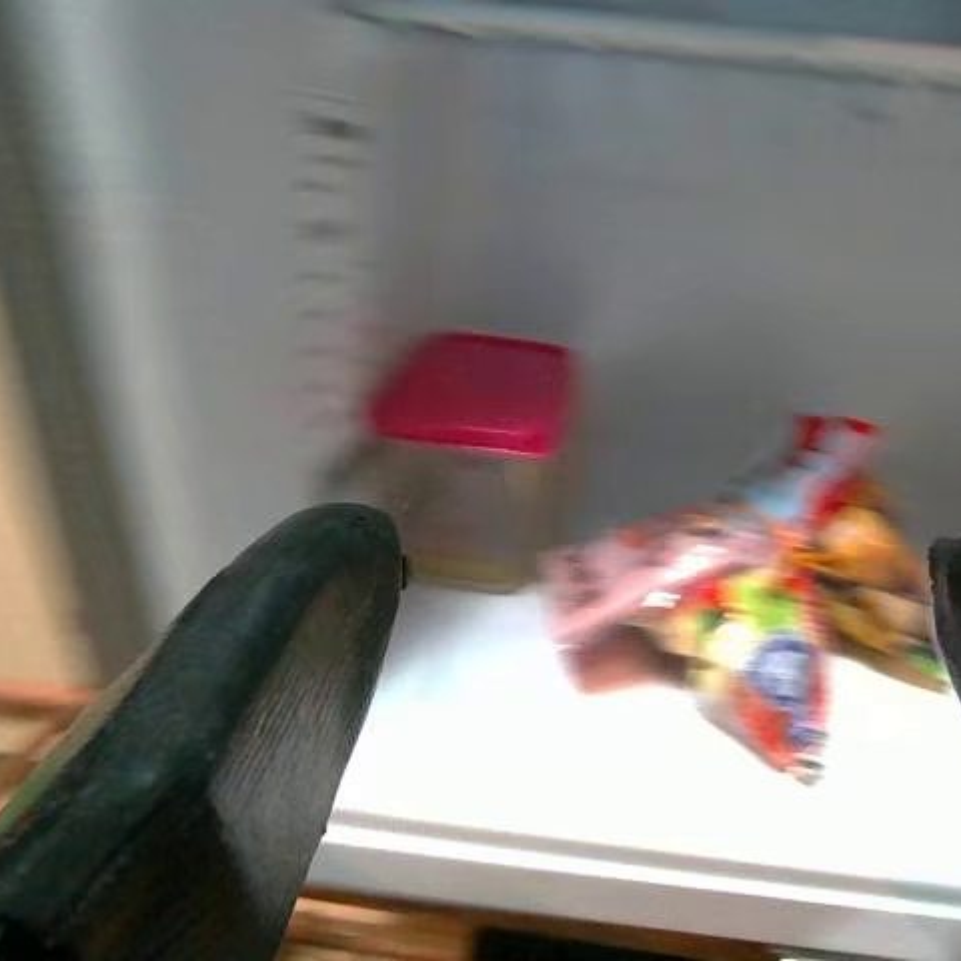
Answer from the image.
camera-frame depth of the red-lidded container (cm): 27.7
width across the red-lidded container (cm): 5.8
